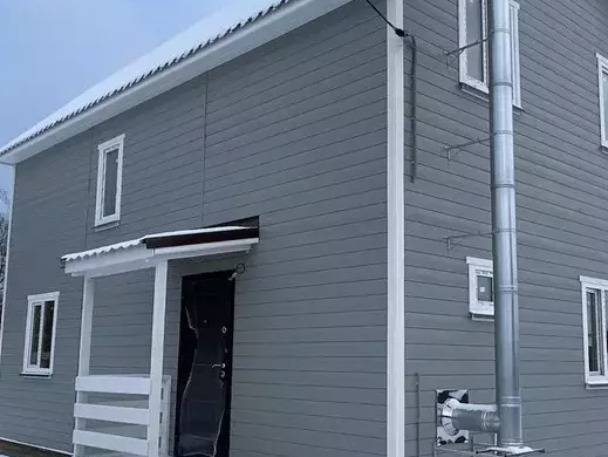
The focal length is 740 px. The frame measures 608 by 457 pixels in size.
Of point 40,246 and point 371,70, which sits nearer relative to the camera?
point 371,70

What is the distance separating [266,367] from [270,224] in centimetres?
142

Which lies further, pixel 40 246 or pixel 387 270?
pixel 40 246

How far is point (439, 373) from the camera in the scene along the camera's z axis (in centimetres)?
645

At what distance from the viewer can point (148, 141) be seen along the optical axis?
975 cm

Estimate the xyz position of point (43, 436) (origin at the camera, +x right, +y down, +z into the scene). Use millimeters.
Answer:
(-3686, 2957, 10658)

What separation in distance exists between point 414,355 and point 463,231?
4.65 feet

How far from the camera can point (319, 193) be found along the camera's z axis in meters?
7.03

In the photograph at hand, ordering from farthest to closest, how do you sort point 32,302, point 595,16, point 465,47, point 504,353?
point 32,302
point 595,16
point 465,47
point 504,353

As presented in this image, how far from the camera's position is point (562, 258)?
8.25 m

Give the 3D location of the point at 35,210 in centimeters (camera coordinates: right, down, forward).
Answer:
(-428, -29, 1211)

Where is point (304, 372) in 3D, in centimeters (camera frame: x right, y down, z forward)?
(0, 133, 685)

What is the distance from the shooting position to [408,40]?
21.8ft

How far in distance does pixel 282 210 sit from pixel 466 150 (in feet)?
6.20

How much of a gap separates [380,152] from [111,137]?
5.29 meters

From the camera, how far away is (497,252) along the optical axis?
5945mm

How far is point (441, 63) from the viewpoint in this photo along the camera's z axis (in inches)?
275

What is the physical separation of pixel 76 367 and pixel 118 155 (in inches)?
117

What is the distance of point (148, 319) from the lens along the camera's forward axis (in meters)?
9.07

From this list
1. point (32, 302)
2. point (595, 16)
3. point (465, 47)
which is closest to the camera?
point (465, 47)

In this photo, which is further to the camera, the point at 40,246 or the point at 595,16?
the point at 40,246

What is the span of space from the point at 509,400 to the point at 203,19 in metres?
8.21

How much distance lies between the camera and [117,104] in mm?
10078
